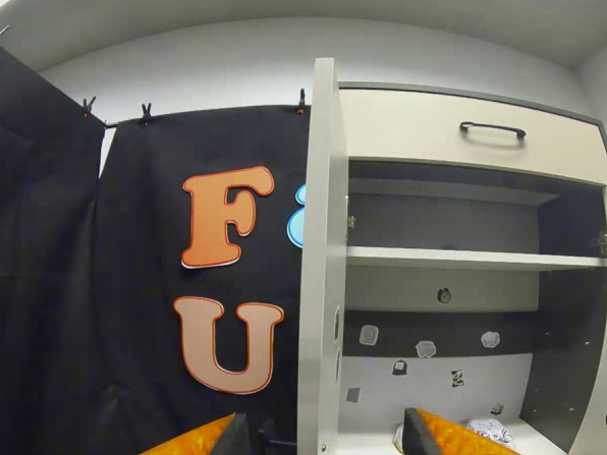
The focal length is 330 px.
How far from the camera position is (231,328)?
0.809 m

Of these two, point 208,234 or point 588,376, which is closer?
point 588,376

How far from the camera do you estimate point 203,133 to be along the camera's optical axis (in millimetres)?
1004

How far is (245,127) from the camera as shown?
3.298 feet

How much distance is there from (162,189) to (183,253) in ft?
0.802

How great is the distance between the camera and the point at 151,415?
768 mm

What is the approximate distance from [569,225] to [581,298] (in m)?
0.184

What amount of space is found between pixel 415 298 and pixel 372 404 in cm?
31.9

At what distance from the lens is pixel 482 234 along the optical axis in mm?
714

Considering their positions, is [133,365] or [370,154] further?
[133,365]

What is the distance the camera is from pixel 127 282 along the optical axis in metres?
0.845

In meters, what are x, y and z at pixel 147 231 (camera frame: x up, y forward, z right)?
(-0.001, 0.912, -0.475)

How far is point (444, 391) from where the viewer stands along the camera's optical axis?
64.6 cm

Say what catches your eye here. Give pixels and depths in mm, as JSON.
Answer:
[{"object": "drawer", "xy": [477, 136], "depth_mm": 467}]

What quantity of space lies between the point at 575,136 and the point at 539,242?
35.5 cm

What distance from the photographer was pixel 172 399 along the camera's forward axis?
0.812m

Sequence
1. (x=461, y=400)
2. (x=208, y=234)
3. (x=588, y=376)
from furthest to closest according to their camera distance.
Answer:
(x=208, y=234)
(x=461, y=400)
(x=588, y=376)

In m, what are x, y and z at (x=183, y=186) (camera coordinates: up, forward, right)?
(0.146, 0.930, -0.358)
